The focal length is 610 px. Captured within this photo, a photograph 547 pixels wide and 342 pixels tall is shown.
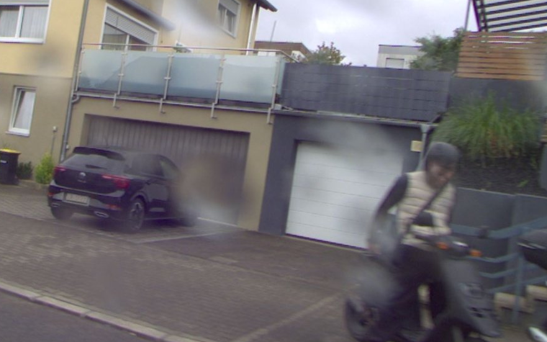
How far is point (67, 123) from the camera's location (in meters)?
16.3

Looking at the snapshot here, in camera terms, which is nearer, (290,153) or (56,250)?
(56,250)

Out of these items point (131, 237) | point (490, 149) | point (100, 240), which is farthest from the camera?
point (490, 149)

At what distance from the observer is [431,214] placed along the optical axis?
5195mm

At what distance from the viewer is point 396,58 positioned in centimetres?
4457

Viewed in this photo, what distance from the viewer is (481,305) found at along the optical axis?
4662 millimetres

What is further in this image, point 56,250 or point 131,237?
point 131,237

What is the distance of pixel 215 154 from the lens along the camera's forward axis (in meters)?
15.1

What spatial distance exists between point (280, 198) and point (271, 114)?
184cm

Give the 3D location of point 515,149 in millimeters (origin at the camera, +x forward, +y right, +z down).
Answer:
(11390, 4001, -364)

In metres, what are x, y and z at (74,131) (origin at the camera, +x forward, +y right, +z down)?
(16.26, -5.47, -1.03)

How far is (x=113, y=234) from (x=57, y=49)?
8326 millimetres

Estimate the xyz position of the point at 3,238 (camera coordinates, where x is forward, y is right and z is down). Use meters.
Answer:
(8.32, -3.88, 0.94)

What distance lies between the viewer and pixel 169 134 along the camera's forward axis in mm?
15546

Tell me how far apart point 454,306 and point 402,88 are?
8.92m

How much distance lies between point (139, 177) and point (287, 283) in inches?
138

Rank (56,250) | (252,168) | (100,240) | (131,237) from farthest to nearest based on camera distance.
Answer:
1. (252,168)
2. (131,237)
3. (100,240)
4. (56,250)

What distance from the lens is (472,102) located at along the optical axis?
41.4 feet

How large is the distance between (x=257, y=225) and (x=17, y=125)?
8238 millimetres

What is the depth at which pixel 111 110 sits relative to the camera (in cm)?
1590

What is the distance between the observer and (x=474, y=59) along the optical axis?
13.4 meters

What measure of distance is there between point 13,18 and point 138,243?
1122 cm

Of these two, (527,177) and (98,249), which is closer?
(98,249)
